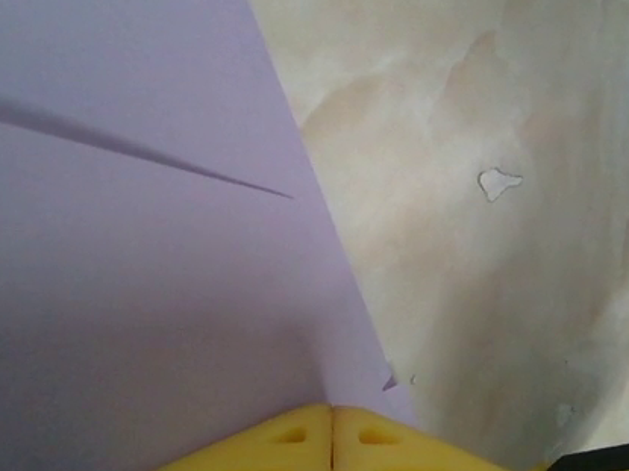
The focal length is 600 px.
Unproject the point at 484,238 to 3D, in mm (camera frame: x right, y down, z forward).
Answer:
(36, 1, 124)

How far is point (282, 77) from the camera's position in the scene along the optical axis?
85 millimetres

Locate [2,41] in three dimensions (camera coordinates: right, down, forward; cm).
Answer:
(-3.2, -2.0, 6.1)

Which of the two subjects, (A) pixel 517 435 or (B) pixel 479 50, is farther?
(A) pixel 517 435

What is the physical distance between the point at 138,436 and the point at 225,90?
4.6cm

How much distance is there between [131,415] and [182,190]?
2.9 cm

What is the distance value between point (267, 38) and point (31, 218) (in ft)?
0.130

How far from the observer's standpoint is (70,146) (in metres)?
0.067

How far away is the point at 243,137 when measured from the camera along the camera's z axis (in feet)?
0.269

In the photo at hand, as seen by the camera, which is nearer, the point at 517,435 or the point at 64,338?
the point at 64,338

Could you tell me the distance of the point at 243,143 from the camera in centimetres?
8.2

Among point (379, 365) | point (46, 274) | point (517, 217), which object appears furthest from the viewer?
point (517, 217)

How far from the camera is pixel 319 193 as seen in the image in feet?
0.303

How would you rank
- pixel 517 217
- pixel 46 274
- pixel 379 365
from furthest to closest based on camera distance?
pixel 517 217, pixel 379 365, pixel 46 274

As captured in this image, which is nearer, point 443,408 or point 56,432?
point 56,432

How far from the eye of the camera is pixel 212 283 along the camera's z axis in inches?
3.18

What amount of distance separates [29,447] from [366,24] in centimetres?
7.5

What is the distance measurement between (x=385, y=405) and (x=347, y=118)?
0.052 metres

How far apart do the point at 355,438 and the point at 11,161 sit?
2.12 inches

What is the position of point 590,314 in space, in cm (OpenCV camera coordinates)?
(7.6, 2.2, 16.3)

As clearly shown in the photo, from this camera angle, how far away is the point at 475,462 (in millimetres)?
73

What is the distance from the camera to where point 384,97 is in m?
0.100

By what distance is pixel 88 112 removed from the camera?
0.223 feet
